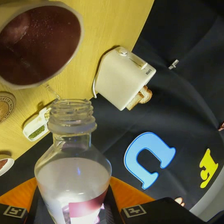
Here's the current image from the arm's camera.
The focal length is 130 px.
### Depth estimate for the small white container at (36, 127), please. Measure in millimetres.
349

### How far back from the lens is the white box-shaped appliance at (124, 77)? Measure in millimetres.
400

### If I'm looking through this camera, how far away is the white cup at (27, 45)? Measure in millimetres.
107

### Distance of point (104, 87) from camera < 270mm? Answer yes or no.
no

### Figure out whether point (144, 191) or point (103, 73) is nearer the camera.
point (103, 73)

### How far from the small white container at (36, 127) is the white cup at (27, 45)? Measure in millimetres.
311

